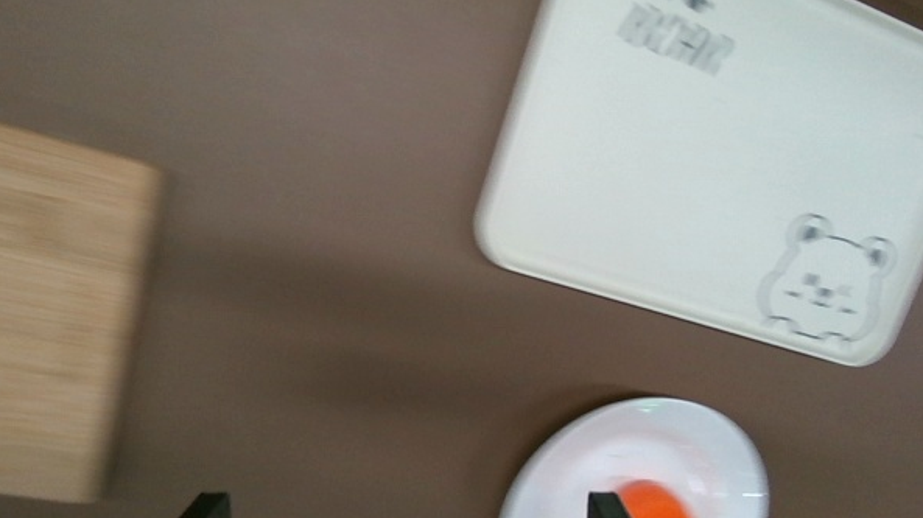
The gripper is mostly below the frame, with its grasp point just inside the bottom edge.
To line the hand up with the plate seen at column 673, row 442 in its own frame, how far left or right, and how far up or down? right 19 cm / down 10 cm
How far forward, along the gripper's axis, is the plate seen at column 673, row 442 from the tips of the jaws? around 32 cm
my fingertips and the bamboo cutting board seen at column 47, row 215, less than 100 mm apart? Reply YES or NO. NO
